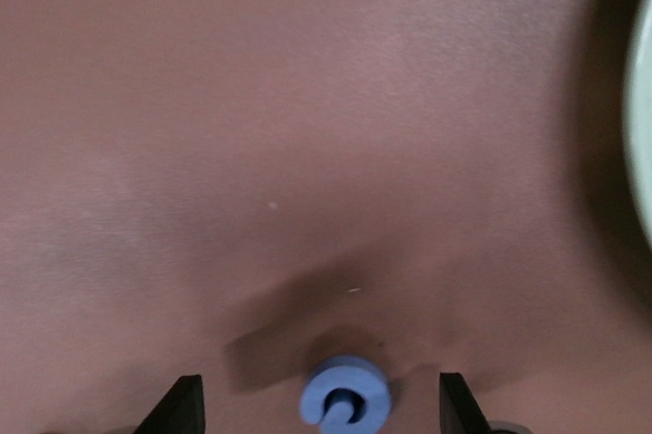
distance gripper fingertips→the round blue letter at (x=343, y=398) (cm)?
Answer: 1.2 centimeters
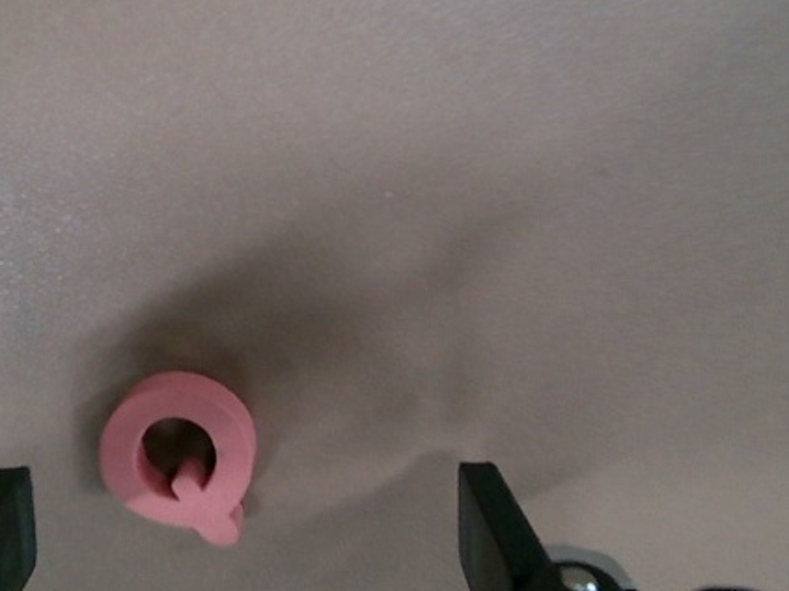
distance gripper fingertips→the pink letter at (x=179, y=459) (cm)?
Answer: 1.6 centimeters
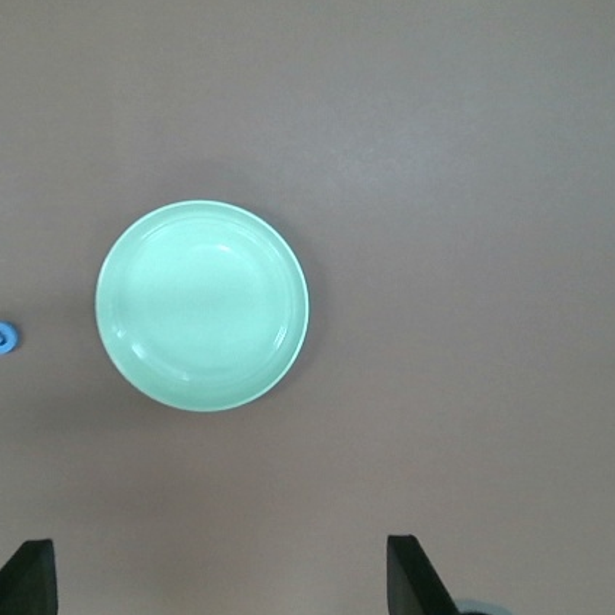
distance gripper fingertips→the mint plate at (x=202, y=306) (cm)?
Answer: 39.6 centimeters
